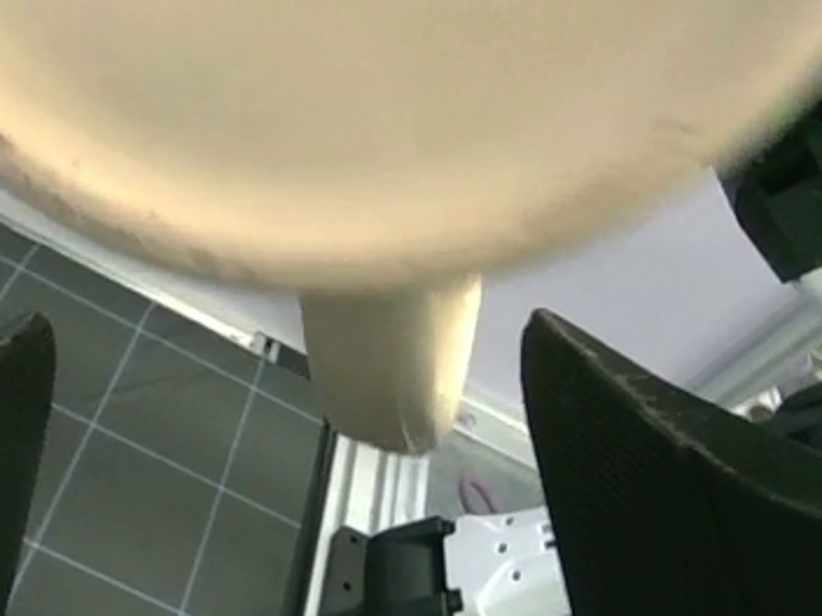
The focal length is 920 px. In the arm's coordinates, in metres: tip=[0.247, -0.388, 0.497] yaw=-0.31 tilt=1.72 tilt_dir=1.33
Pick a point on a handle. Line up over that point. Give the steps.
Handle: at (386, 353)
Going straight down, the gripper lands: below the picture
Gap right in the picture ~ 0.001 m
Gap up in the picture ~ -0.026 m (measured parallel to the ground, though from here the point appears above the landing spot)
Picture right, in the arm's axes = (cos(yaw), sin(yaw)) = (cos(-0.31), sin(-0.31)) = (0.952, -0.305)
Picture up, in the arm's axes = (-sin(yaw), cos(yaw)) = (0.305, 0.952)
Move = gap right * picture right + gap up * picture up = 0.001 * (0.952, -0.305) + (-0.026) * (0.305, 0.952) = (-0.007, -0.025) m
Goal = tip + move = (0.247, -0.388) + (-0.007, -0.025) = (0.240, -0.413) m
Distance to move = sqrt((-0.007)**2 + (-0.025)**2) = 0.026 m
Lined up before the move (within 0.02 m)? 0.026 >= 0.02, so no
